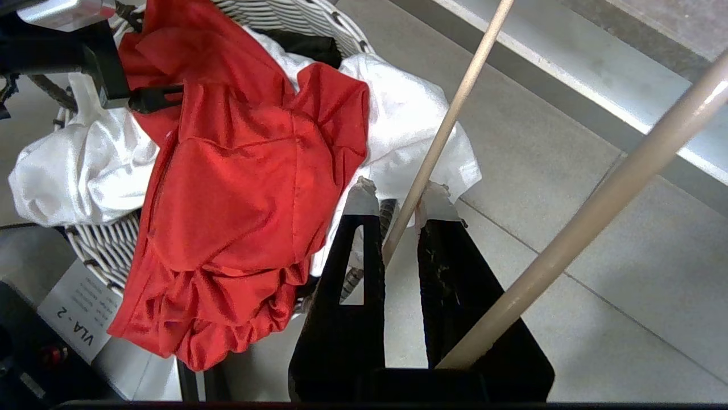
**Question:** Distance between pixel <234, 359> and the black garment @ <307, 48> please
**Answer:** around 55.3 cm

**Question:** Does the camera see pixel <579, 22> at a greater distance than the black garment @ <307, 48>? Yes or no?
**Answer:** yes

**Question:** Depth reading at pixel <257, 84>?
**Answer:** around 32.7 cm

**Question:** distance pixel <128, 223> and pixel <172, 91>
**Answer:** around 18.8 cm

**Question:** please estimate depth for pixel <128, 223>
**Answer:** around 41.7 cm

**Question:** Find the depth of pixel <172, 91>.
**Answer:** around 31.3 cm

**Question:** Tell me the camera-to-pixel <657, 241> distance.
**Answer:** around 62.3 cm

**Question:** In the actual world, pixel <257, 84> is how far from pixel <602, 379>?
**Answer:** around 69.8 cm

